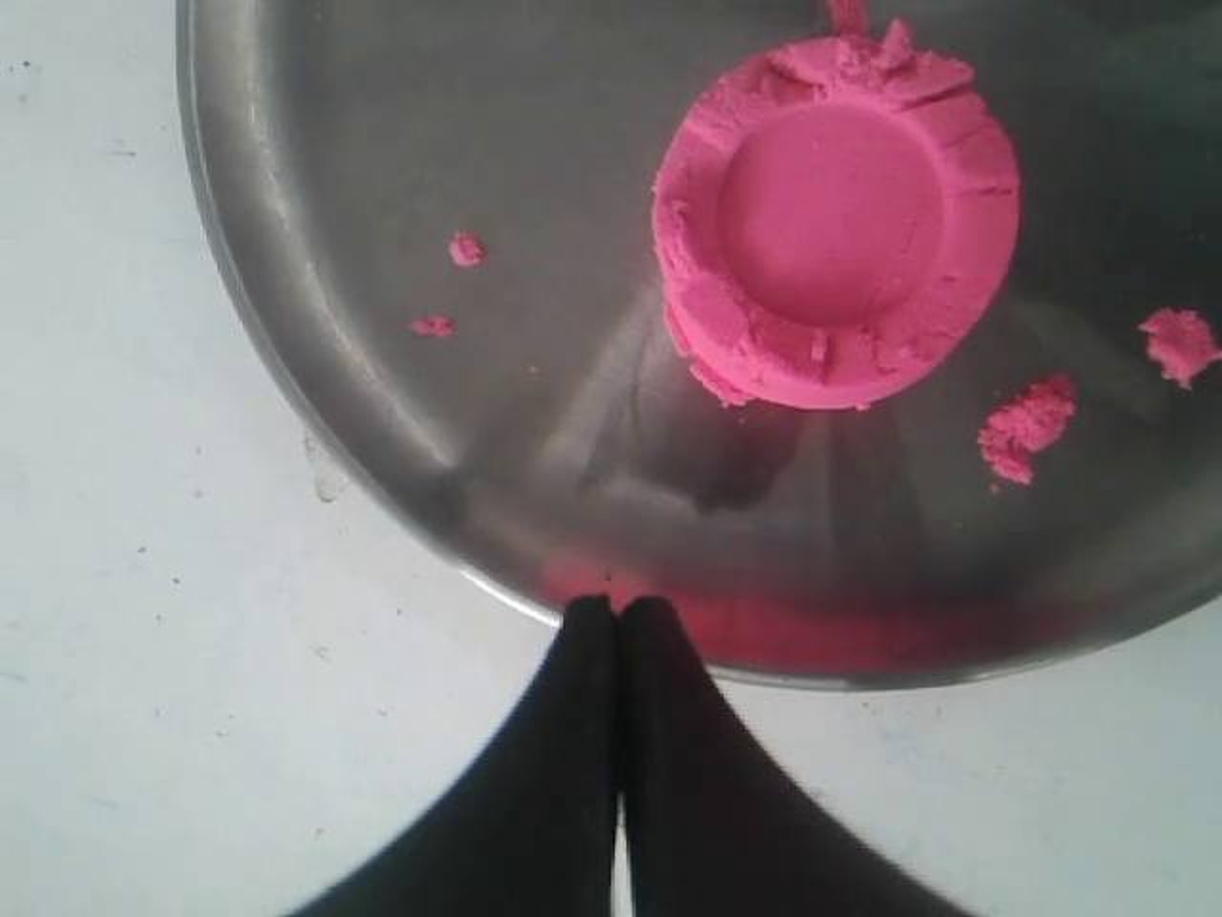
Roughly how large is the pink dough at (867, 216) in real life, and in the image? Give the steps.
Physical size ≈ 6.0 cm
Opposite edges: (659, 261), (1018, 184)
Apparent size = √((1018 - 659)² + (261 - 184)²) = 367 px
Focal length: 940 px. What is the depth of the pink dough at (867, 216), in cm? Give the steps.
Distance from the camera = focal length × physical size / apparent size = 940 × 6.0 / 367 = 15.4 cm
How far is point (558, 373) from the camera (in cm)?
19.9
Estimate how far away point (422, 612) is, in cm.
20.4
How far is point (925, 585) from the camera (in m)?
0.183
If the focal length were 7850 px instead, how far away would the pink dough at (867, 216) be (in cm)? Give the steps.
Distance from the camera = focal length × physical size / apparent size = 7850 × 6.0 / 367 = 128.3 cm
